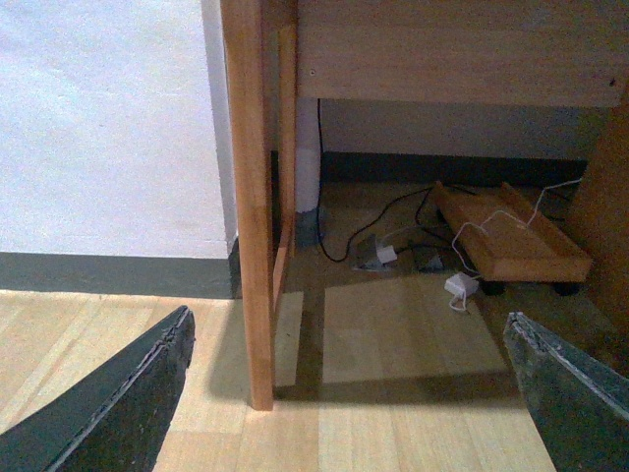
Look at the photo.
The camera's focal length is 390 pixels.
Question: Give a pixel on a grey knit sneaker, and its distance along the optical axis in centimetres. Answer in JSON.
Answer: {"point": null, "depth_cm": null}

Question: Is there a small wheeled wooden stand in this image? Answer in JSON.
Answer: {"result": true}

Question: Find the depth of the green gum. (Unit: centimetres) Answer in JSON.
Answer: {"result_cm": null}

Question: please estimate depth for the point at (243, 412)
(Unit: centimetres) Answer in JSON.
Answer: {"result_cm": 64.5}

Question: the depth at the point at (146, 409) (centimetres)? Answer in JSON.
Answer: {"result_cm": 7.8}

